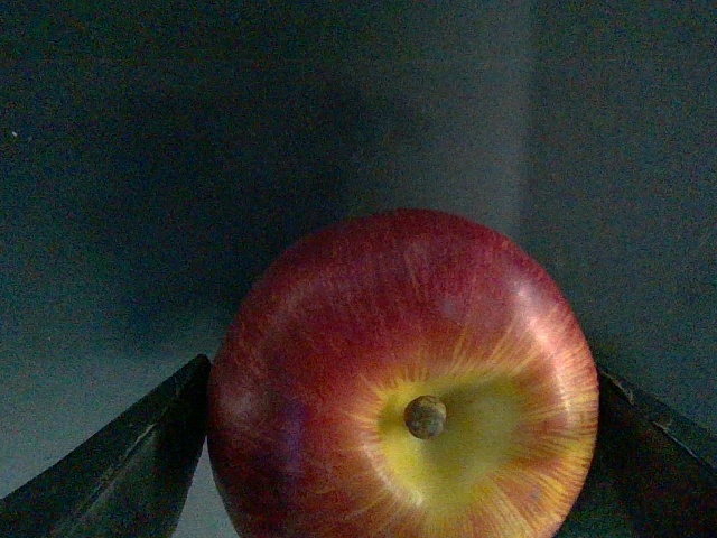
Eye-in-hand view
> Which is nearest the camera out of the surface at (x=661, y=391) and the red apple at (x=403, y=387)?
Should be the red apple at (x=403, y=387).
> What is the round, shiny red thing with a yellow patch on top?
An apple
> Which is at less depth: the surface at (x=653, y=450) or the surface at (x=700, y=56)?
Going with the surface at (x=653, y=450).
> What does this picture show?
A red and yellow apple sits between two dark gripper fingers, seen from above against a dark background.
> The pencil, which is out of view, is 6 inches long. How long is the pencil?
6 inches
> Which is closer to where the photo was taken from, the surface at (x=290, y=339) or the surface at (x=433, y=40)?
The surface at (x=290, y=339), it seems.
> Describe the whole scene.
The photo is dim and grainy, with a shiny red apple with a yellow patch around its stem in the lower part of the frame. Dark gripper fingers are on either side of it. The background is a plain, dark blue-grey surface with soft shadows.
